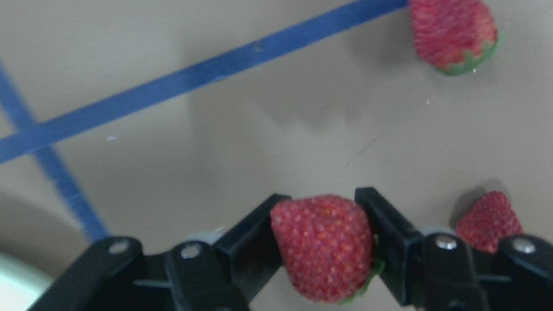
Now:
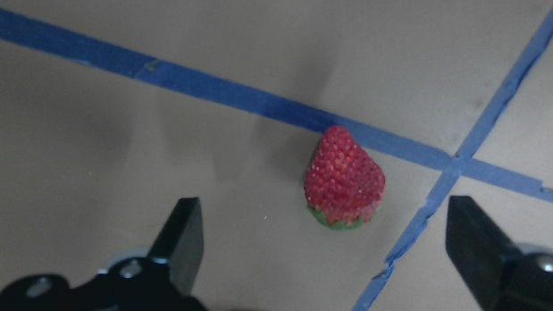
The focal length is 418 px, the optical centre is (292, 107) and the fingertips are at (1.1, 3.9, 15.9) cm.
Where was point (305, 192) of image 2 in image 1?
[429, 63]
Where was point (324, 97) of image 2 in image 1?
out of view
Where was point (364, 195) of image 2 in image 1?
[478, 28]
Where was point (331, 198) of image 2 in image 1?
[453, 51]
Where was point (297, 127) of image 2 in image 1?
[388, 14]
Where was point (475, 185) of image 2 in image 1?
out of view
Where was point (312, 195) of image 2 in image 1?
[436, 61]
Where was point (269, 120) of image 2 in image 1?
[366, 23]
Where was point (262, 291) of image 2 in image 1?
[475, 166]
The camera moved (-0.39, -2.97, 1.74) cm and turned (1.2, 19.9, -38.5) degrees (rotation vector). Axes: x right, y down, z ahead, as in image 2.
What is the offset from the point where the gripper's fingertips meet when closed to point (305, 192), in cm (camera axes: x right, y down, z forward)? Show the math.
In image 1: (429, 63)
Lens distortion: small
Without the rotation = (429, 63) rotated by (-1.2, -19.9, 38.5) degrees = (284, 117)
Disparity in y = 117 - 192 = -75 px
Pixels from centre = 117 - 107 = 10 px
Depth = (focal length · move down - pixels from centre · move ahead) / disparity = (418 · (-2.97) - 10 · 1.74) / (-75) = (-1241.46 - 17.4) / (-75) = -1258.86 / (-75) = 16.8 cm
Right of the camera = (x - centre x) · depth / focal length = (305 - 292) · 16.8 / 418 = 0.5 cm
Down from the camera = (y - centre y) · depth / focal length = (192 - 107) · 16.8 / 418 = 3.4 cm
From the fingertips = (right, down, depth) - fingertips = (0.5, 3.4, 16.8) - (1.1, 3.9, 15.9) = (-0.6, -0.5, 0.9) cm
Is that point where the fingertips would close? maybe
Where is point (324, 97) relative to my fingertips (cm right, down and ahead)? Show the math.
In image 1: out of view, so can't triangulate
Depth ≈ 16.1 cm
Right of the camera = (x - centre x) · depth / focal length = (324 - 292) · 16.1 / 418 = 1.2 cm
Down from the camera = (y - centre y) · depth / focal length = (97 - 107) · 16.1 / 418 = -0.4 cm
From the fingertips = (right, down, depth) - fingertips = (1.2, -0.4, 16.1) - (1.1, 3.9, 15.9) = (0.1, -4.3, 0.2) cm
Is that point where the fingertips would close? no
